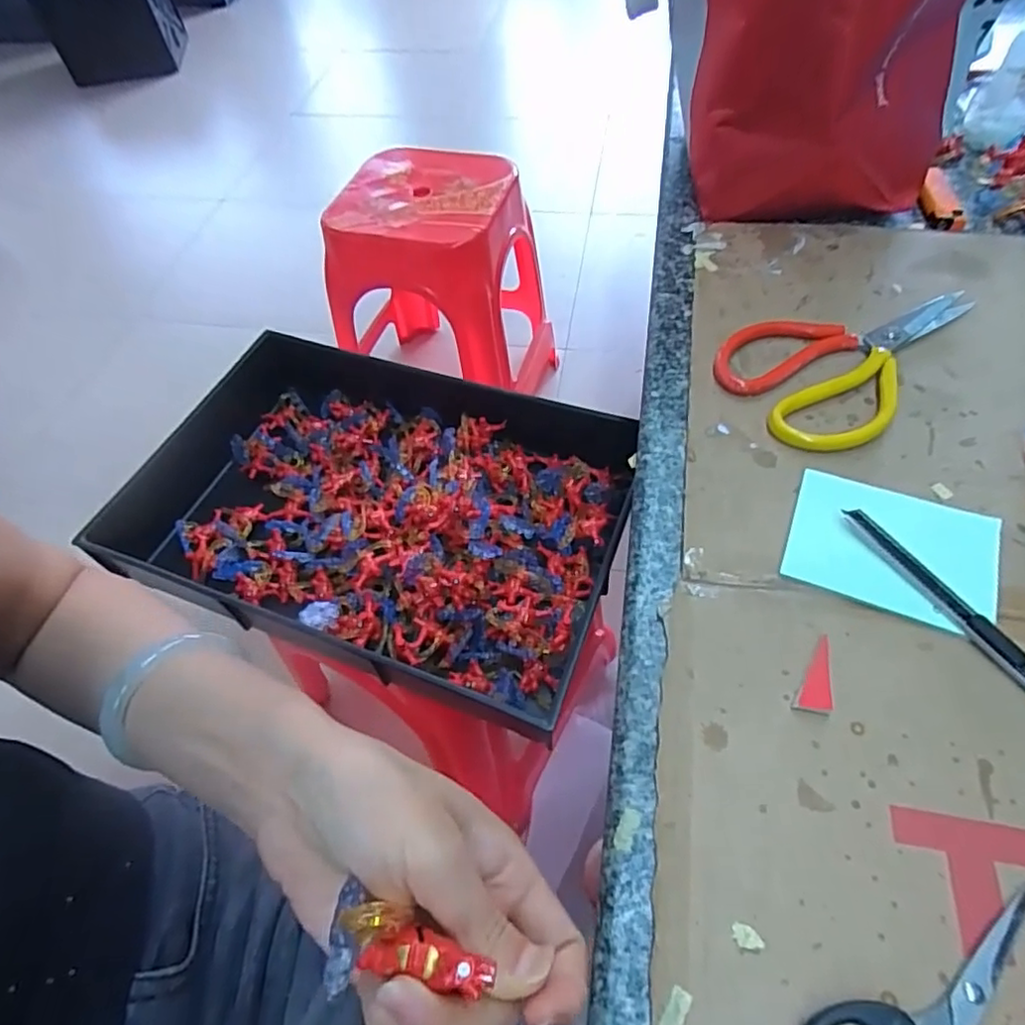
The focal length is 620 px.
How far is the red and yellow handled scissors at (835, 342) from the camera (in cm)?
41.0
